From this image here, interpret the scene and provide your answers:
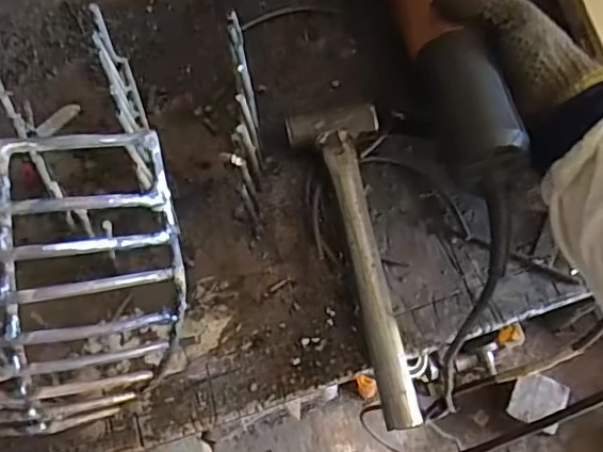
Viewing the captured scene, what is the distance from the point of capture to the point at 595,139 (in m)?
0.369

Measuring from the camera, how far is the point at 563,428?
1221mm

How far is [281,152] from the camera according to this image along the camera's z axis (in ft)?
1.613

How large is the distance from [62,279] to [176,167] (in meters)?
0.125

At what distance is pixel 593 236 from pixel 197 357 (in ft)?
0.870

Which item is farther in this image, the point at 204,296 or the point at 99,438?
the point at 204,296

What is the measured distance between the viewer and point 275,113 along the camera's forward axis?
51.0 centimetres

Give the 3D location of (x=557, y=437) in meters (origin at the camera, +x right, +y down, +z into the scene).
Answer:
(0.520, 0.429, 1.235)

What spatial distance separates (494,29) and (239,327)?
0.272m

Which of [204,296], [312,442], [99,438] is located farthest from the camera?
[312,442]

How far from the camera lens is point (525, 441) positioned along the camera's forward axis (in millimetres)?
1251

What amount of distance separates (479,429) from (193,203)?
38.50 inches

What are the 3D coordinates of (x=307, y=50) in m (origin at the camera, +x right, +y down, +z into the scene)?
(0.005, -0.154, 0.534)

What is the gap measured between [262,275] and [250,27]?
234mm

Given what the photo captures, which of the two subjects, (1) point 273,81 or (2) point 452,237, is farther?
(1) point 273,81

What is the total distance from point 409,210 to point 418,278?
0.188 feet

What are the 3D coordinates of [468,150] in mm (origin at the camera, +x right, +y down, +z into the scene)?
(111, -50, 405)

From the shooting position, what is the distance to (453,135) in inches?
16.34

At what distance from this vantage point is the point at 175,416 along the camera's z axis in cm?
40.5

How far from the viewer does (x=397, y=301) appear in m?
0.444

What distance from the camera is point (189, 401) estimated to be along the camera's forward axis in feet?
1.344

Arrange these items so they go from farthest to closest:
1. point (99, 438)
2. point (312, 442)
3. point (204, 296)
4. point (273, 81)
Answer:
point (312, 442), point (273, 81), point (204, 296), point (99, 438)

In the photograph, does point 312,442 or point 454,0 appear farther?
point 312,442
